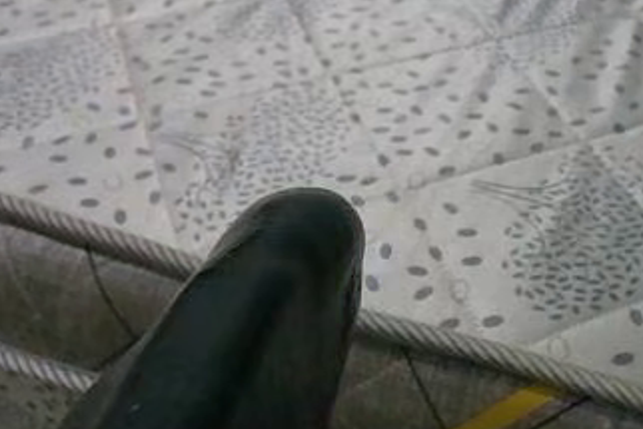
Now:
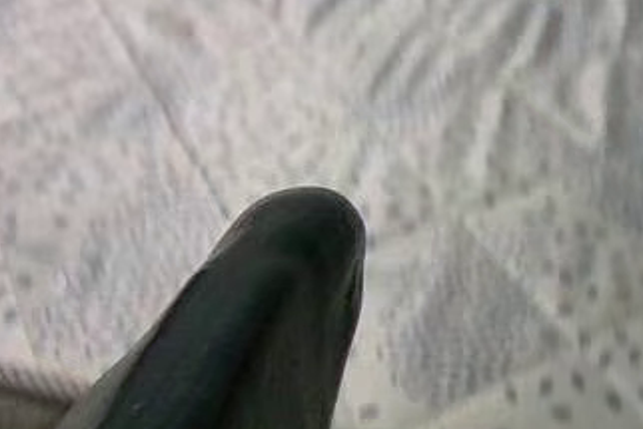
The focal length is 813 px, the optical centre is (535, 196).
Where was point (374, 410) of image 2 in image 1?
[498, 318]
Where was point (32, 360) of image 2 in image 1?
[174, 239]
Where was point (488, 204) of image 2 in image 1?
[616, 132]
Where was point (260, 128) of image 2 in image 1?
[391, 42]
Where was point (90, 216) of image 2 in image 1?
[229, 111]
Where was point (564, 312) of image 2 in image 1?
out of view
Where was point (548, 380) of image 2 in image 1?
out of view
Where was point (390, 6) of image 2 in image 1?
out of view
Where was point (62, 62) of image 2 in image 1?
out of view
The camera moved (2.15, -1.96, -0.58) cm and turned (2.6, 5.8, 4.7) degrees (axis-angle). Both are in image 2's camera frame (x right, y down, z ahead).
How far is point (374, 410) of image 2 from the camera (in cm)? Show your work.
Match in image 1: (498, 318)
Lens distortion: small
With the camera's turn undone = (498, 318) rotated by (-2.6, -5.8, -4.7) degrees = (426, 363)
Parallax in x = 426 - 374 = 52 px
Pixels from centre = 426 - 535 = -109 px
Depth = (focal length · move right - pixels from centre · move ahead) / parallax = (813 · 2.15 - (-109) · (-0.58)) / 52 = (1747.95 - 63.22) / 52 = 1684.73 / 52 = 32.4 cm
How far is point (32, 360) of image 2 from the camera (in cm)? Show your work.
Match in image 1: (174, 239)
Lens distortion: small
With the camera's turn undone = (174, 239) rotated by (-2.6, -5.8, -4.7) degrees = (75, 314)
Parallax in y = 314 - 360 = -46 px
Pixels from centre = 314 - 196 = 118 px
Depth = (focal length · move down - pixels from centre · move ahead) / parallax = (813 · (-1.96) - 118 · (-0.58)) / (-46) = (-1593.48 - (-68.44)) / (-46) = -1525.04 / (-46) = 33.2 cm
